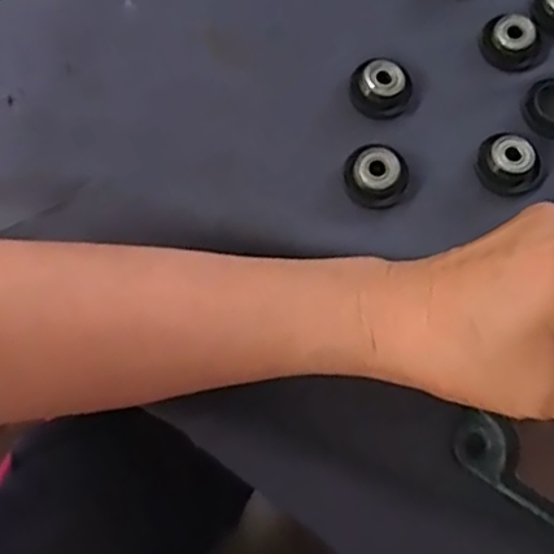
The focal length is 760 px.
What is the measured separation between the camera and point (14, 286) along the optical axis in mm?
299

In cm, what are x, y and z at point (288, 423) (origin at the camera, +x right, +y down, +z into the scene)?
(0.6, 6.4, 34.1)

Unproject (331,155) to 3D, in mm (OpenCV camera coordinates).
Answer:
(28, -62, 378)

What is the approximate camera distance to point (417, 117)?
0.385 metres

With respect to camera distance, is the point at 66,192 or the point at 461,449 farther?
the point at 66,192

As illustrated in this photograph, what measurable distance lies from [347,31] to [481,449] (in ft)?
0.743

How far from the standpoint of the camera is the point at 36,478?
43.2 centimetres

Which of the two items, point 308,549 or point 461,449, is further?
point 308,549

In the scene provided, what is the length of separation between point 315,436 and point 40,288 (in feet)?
0.437

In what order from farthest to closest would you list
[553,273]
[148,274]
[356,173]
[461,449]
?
1. [356,173]
2. [461,449]
3. [148,274]
4. [553,273]

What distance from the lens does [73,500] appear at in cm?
43.1

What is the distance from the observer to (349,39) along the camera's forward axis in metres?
0.399

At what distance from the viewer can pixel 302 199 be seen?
367 millimetres

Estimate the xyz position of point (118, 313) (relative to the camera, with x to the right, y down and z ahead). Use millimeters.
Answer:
(-59, 13, 292)

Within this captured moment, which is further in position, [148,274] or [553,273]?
[148,274]

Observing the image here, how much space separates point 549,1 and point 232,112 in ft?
0.599

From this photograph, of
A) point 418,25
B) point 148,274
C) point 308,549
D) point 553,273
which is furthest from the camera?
point 308,549

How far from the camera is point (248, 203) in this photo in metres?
0.365

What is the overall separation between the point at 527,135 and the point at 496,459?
6.50 inches

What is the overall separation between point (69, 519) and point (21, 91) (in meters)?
0.229

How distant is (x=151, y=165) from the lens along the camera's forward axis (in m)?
0.367

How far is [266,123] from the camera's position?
0.384 meters

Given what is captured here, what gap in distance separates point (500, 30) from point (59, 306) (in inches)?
10.27
